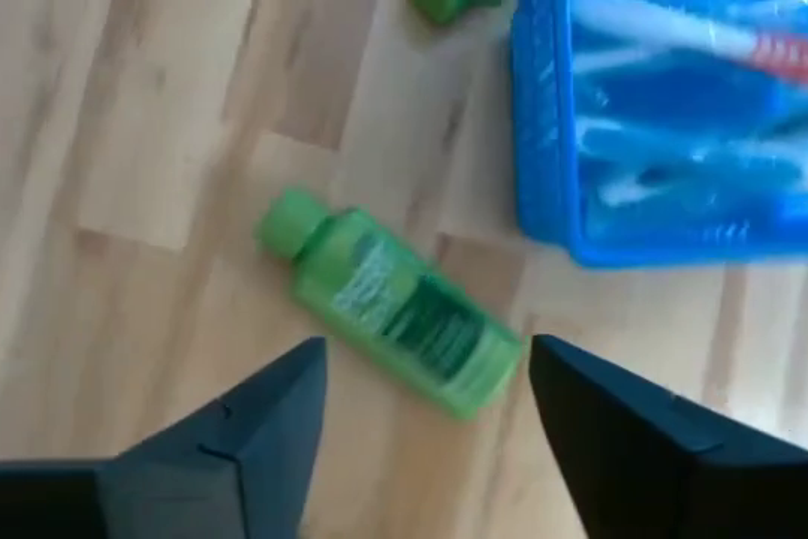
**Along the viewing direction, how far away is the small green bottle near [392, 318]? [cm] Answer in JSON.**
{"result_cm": 16.2}

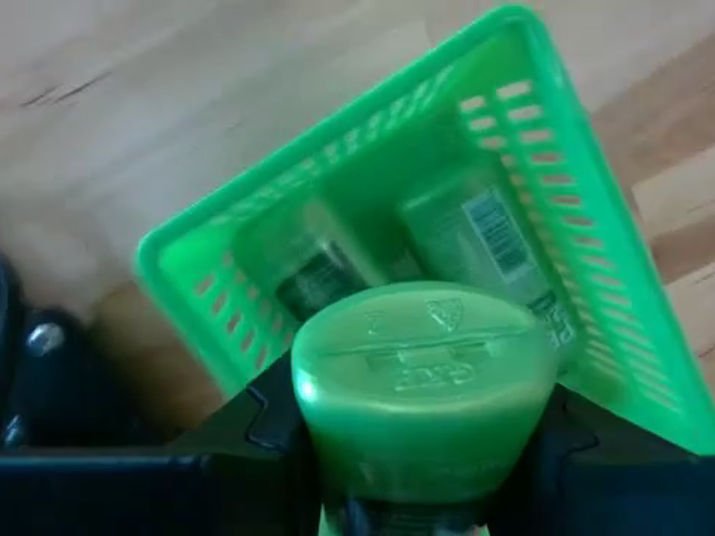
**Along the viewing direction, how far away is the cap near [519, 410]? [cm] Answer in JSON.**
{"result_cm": 6.0}

